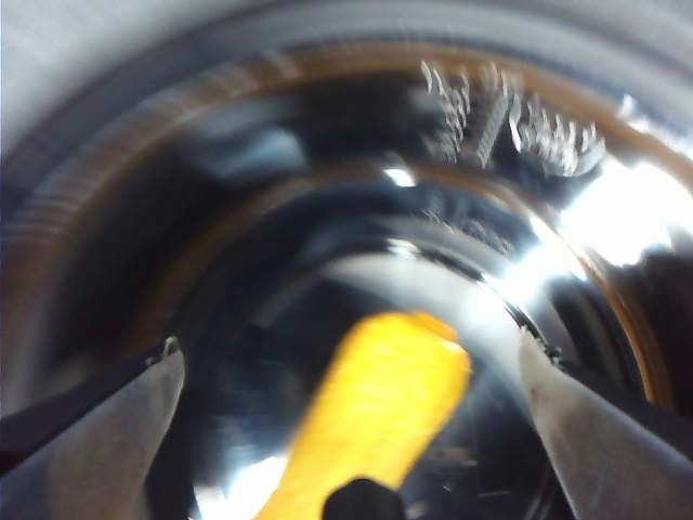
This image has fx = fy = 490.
* **viewer distance to the corn near (x=380, y=411):** 14.7 cm
* **depth of pixel (x=162, y=359):** 10.3 cm
* **depth at pixel (x=439, y=128):** 15.3 cm
* **depth of pixel (x=458, y=133):** 15.3 cm
* **pixel (x=389, y=421) depth from viewpoint:** 14.7 cm
* **pixel (x=564, y=316) behind pixel (x=222, y=79) (depth):** 3.2 cm
* **pixel (x=521, y=325) depth (from camera):** 19.4 cm
